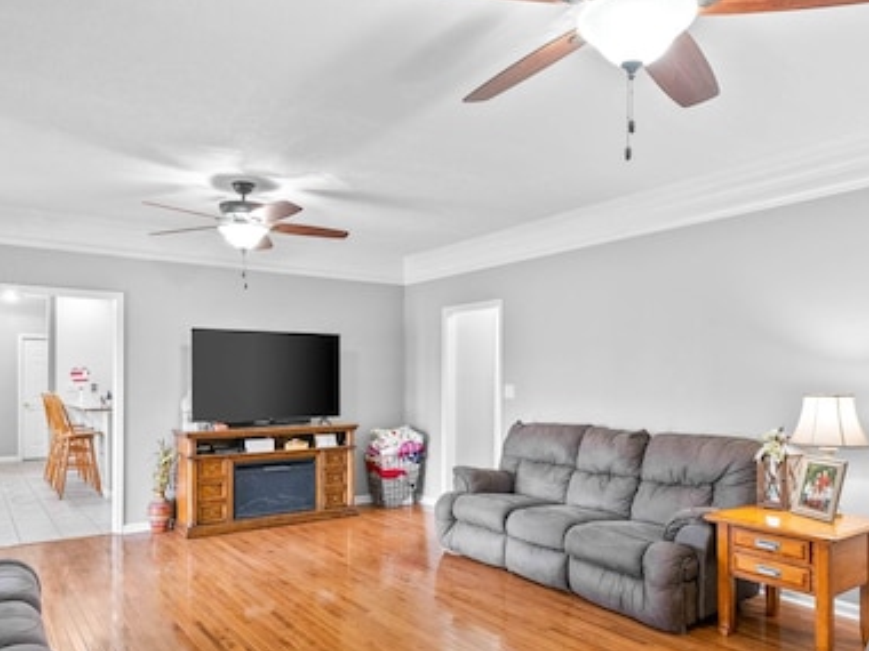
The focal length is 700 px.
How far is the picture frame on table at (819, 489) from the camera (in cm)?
357.0
